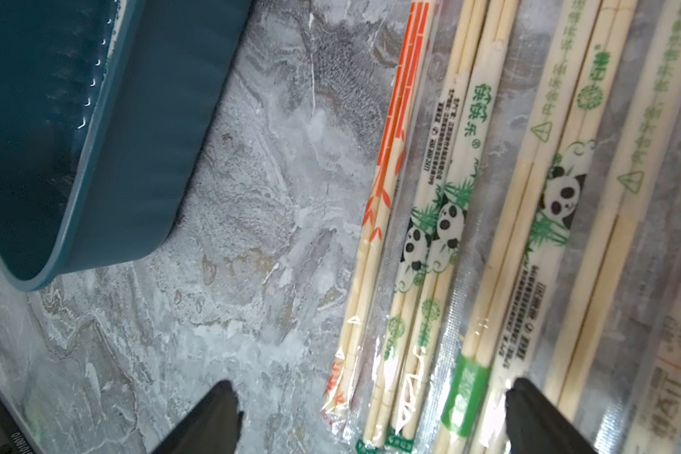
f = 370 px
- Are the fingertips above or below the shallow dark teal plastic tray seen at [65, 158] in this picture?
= below
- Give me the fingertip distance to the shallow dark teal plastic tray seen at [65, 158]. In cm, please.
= 31.9
